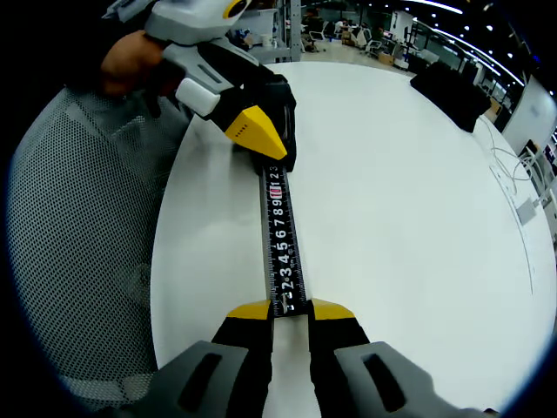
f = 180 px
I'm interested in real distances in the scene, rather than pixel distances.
Distance (the point at (202, 287), the point at (144, 237)) ... 10 cm
the point at (271, 315) depth (from camera) ... 9 cm
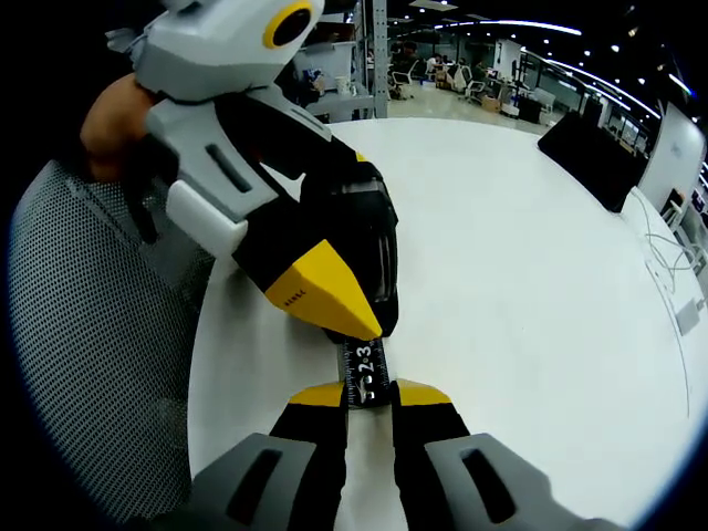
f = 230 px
Distance (the point at (519, 114), the point at (489, 293)) ... 517 cm
the point at (519, 114) depth (from camera) ... 303 cm
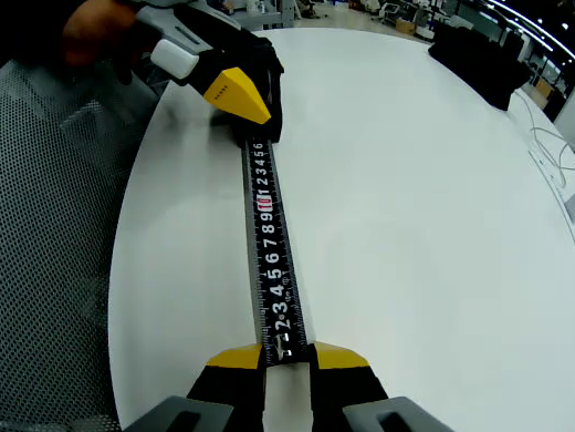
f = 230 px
Distance (the point at (230, 85), the point at (476, 247)) ... 22 cm
the point at (307, 113) depth (from camera) ... 23 cm
